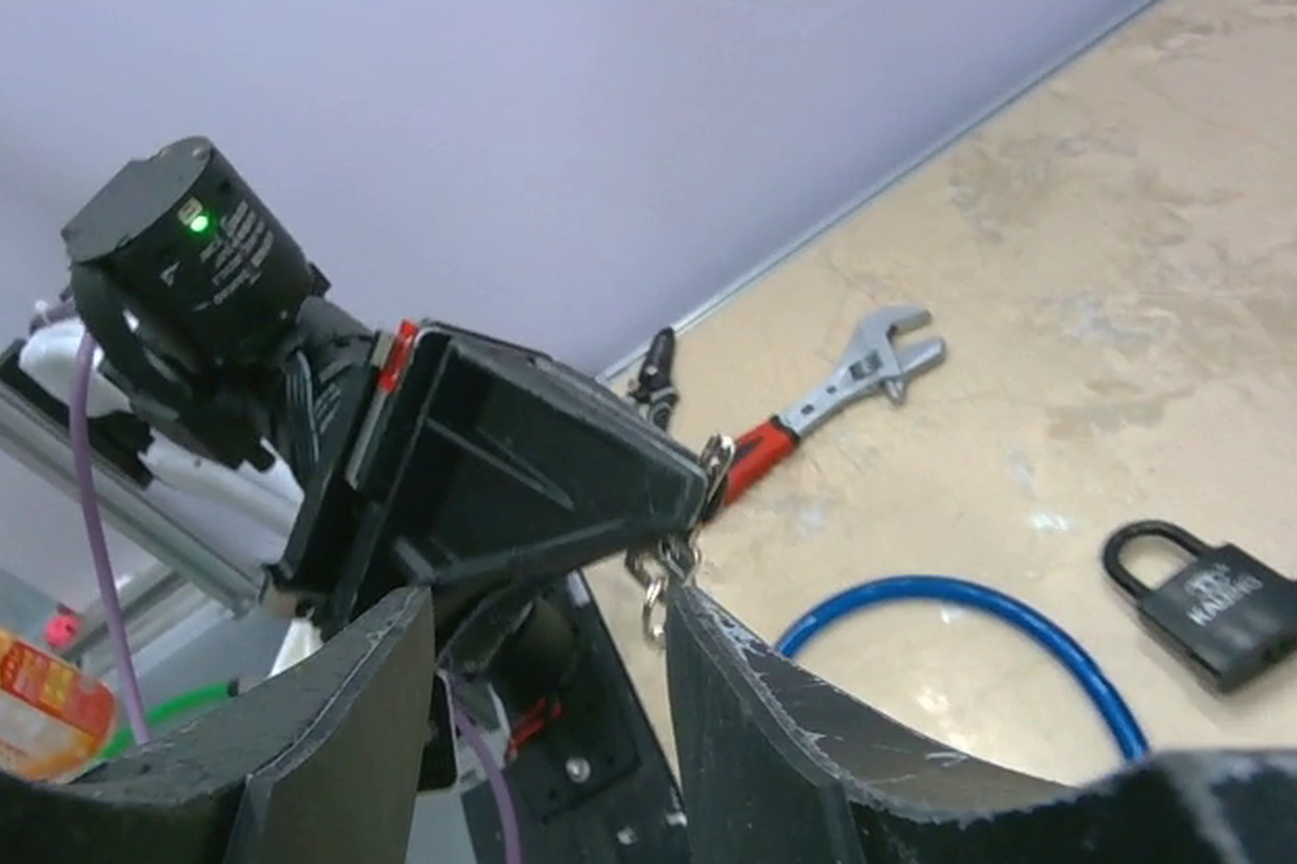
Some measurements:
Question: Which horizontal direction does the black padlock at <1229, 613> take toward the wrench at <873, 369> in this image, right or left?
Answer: Left

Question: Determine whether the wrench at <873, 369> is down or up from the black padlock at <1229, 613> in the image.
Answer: Up

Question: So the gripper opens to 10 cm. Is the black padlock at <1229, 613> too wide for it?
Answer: No

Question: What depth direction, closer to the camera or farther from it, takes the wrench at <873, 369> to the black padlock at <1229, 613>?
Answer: Closer

